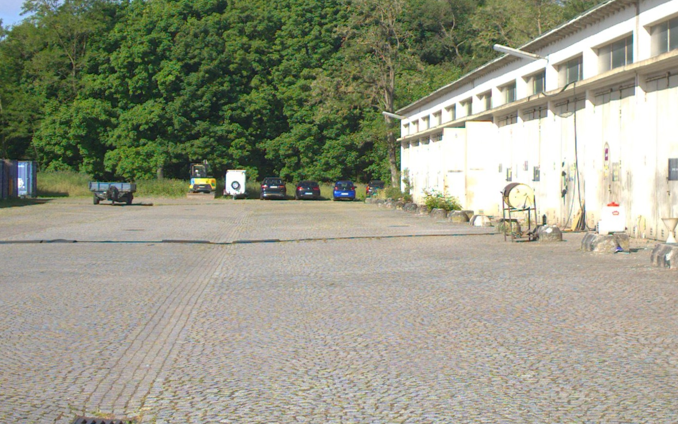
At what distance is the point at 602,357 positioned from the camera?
1372 cm

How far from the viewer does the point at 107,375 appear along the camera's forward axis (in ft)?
43.6

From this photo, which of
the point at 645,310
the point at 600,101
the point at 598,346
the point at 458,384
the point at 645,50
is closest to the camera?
the point at 458,384

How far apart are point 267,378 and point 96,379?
1.37m

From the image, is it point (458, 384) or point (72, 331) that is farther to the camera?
point (72, 331)

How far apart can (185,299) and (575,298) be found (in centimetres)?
492

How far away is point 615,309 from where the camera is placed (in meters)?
18.4

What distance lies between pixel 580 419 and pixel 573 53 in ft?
127

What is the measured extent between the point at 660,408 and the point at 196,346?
5.90 metres

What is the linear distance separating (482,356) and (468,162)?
185 feet

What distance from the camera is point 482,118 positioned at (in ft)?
230

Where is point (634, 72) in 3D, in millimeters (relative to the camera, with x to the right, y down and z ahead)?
(7012, -3293, 39578)

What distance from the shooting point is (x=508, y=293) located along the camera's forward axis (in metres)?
21.0

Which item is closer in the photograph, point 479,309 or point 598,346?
point 598,346

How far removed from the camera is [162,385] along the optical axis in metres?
12.7

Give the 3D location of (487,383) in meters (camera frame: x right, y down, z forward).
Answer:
(1.09, 1.25, 12.30)

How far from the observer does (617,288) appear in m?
21.4

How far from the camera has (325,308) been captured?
19351mm

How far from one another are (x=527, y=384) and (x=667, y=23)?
86.0 ft

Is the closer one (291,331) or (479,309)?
(291,331)

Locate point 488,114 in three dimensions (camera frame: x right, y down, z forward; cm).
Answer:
(592, -384, 6600)

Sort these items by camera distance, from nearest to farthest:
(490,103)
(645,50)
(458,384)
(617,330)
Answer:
(458,384), (617,330), (645,50), (490,103)

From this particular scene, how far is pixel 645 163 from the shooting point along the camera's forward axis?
39374 millimetres
